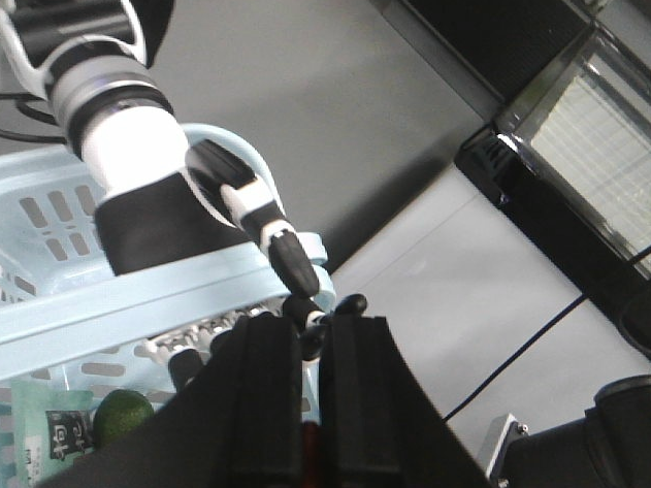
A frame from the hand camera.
how much further back is the spot at x=532, y=411 compared to the spot at x=229, y=237
Round it.
=> approximately 0.67 m
how much further back is the spot at x=24, y=180 compared to the spot at x=136, y=308
Round it.
=> approximately 0.13 m
how much further back is the spot at x=239, y=292 compared to the spot at x=332, y=363
Round it.
=> approximately 0.15 m
